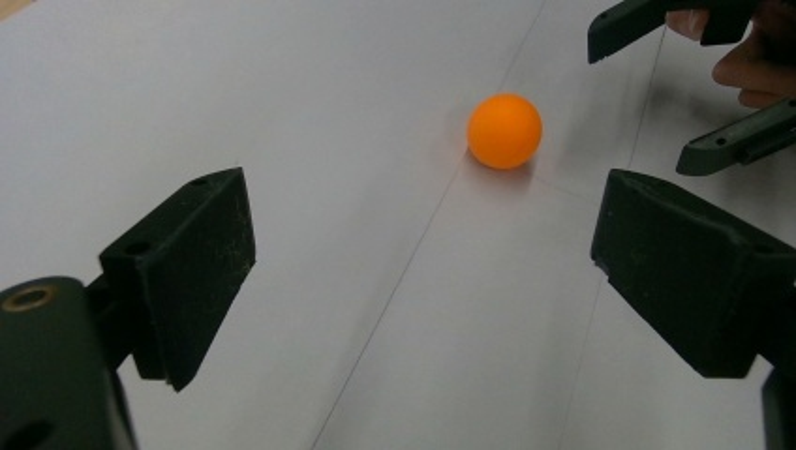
Looking at the orange ball, how wide is it? [cm]
3.8
Give me the depth of the orange ball. [cm]
20.9
